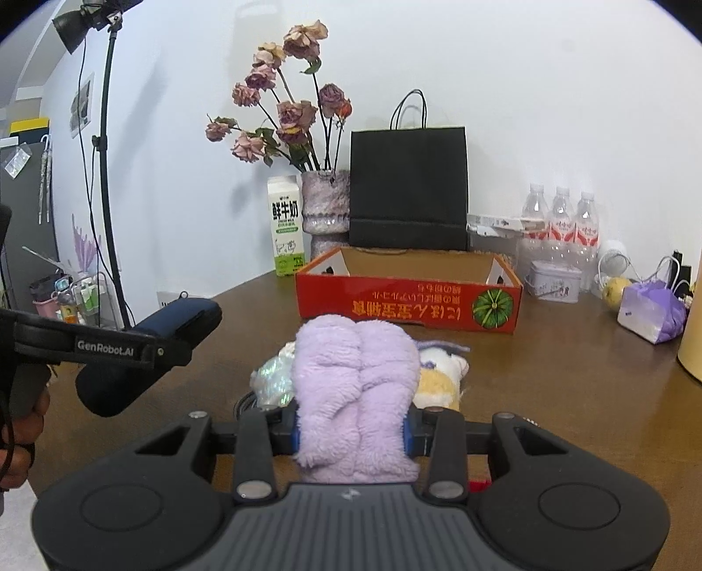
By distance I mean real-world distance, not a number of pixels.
The point at (276, 113) and the point at (388, 357) sit about 90 centimetres from each other.
The point at (394, 66) and the point at (622, 256) sit about 68 centimetres from each other.
The point at (518, 129) and the point at (275, 351) sit about 68 centimetres from each other.
The camera is separated from the point at (622, 256) by 51 centimetres.
